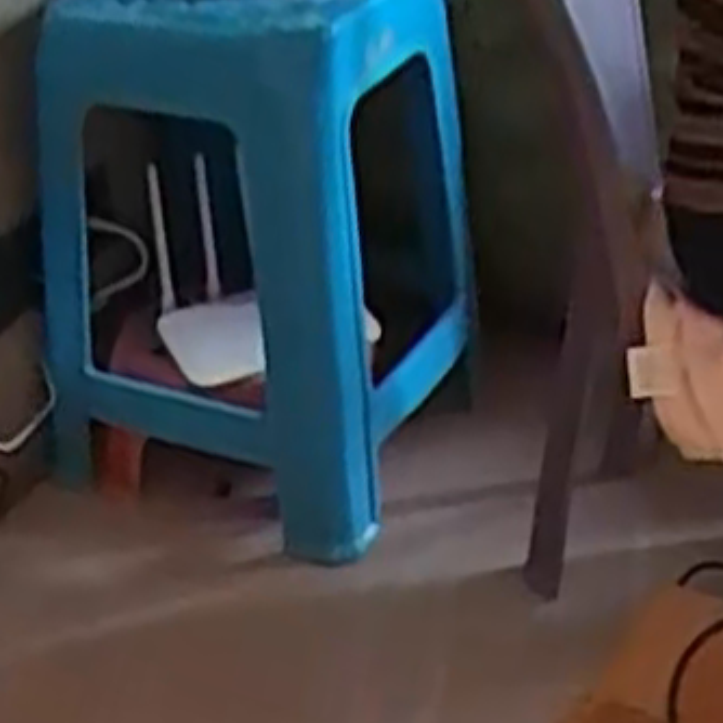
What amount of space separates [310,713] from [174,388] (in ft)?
1.047

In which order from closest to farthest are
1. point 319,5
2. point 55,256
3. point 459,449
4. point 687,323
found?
point 687,323
point 319,5
point 55,256
point 459,449

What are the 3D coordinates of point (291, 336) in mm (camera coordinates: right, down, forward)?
(-61, -21, 1292)

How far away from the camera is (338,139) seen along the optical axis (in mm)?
1164

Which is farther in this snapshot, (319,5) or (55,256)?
(55,256)

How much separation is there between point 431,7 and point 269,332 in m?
0.302

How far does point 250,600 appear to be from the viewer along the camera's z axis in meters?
1.301

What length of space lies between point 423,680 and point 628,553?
24.9 centimetres

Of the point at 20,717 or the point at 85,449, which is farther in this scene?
the point at 85,449

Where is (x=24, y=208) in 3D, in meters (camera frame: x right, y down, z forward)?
(-0.305, -0.139, 1.337)

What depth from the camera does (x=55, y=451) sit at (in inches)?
57.43

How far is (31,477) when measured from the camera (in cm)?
138.9

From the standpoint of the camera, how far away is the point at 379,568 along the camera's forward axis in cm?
137.7

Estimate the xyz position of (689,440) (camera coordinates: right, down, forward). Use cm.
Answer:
(22.7, 5.6, 105.2)

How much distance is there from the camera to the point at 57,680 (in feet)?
4.273

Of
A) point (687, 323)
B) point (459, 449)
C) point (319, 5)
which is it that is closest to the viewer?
point (687, 323)

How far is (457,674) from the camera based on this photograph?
4.120 ft

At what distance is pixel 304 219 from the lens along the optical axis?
123.8 centimetres

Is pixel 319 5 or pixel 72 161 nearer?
pixel 319 5

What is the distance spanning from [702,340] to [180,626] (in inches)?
19.79

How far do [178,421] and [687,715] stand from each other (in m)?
0.599

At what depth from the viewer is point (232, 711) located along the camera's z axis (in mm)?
1292

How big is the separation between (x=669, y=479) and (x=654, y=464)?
3.0cm
